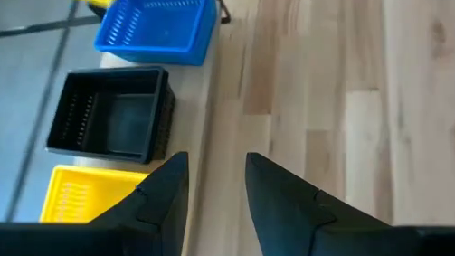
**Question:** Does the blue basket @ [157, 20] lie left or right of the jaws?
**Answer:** left

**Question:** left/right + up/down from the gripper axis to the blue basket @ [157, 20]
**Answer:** 7.2 cm left; 4.0 cm up

